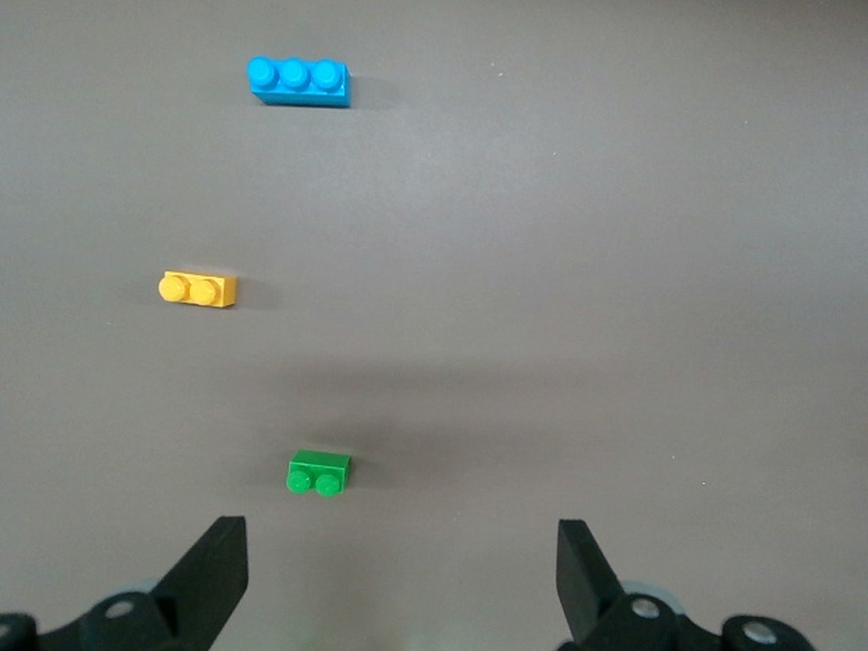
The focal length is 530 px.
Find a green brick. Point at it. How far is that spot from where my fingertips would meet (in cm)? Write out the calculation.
Where the fingertips would meet: pixel (405, 530), depth ~ 16.4 cm
Green brick: pixel (319, 472), depth ~ 58.8 cm
Ahead = object depth - fingertip depth = 58.8 - 16.4 = 42.4 cm
Right of the fingertips ~ -12.3 cm
Down from the fingertips ~ 9.6 cm
Straight-line distance = sqrt(ahead**2 + right**2 + down**2) = sqrt(42.4**2 + (-12.3)**2 + 9.6**2) = 45.2 cm
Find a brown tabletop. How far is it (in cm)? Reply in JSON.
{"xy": [610, 271], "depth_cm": 60.0}
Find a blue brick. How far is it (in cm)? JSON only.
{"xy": [300, 80], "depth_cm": 51.3}
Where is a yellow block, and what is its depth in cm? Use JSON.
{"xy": [198, 288], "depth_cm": 54.2}
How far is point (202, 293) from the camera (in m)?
0.543
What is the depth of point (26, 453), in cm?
61.4
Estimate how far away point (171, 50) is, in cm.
54.8
